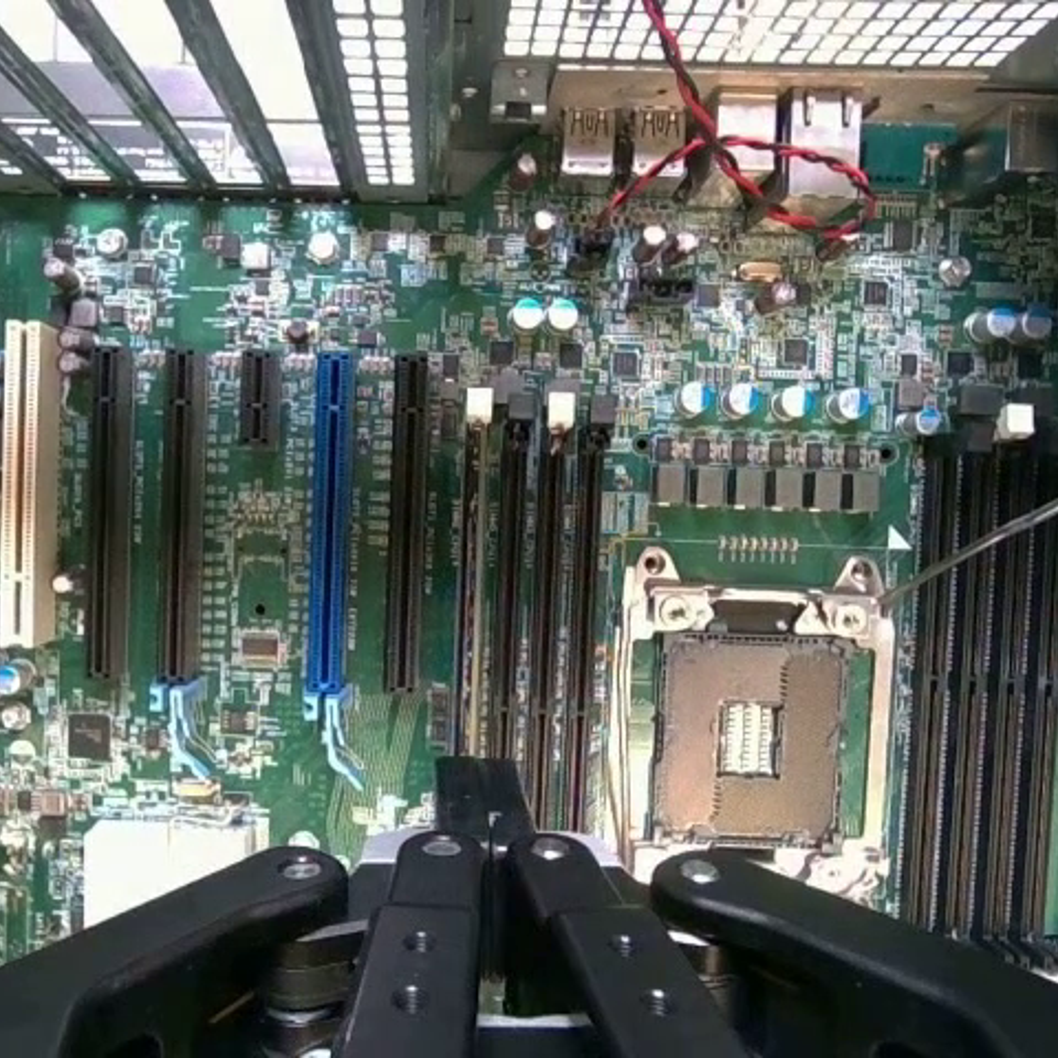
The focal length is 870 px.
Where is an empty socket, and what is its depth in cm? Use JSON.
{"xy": [752, 739], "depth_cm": 23.8}
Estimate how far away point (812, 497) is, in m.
0.230
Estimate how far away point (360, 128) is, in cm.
19.1
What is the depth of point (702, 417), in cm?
23.6
